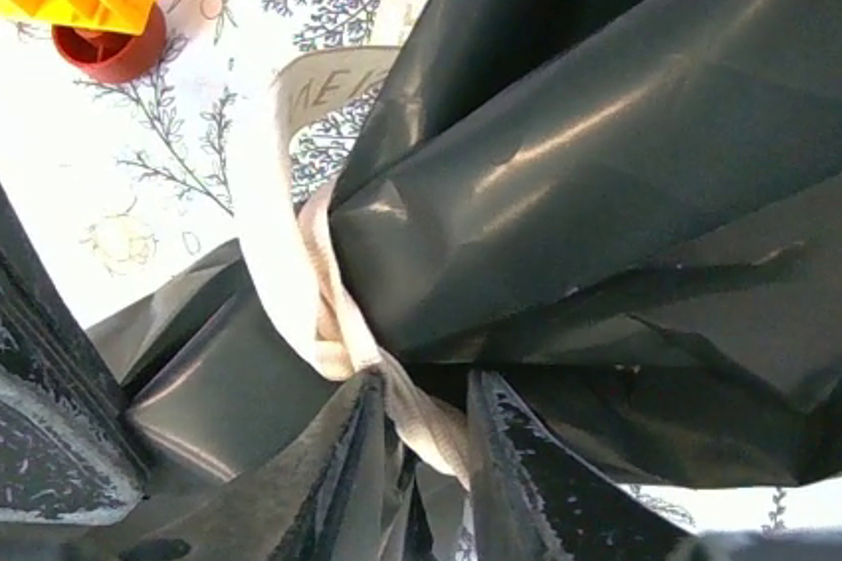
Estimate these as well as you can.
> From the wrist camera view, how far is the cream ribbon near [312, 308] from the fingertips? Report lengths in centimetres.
~2.6 centimeters
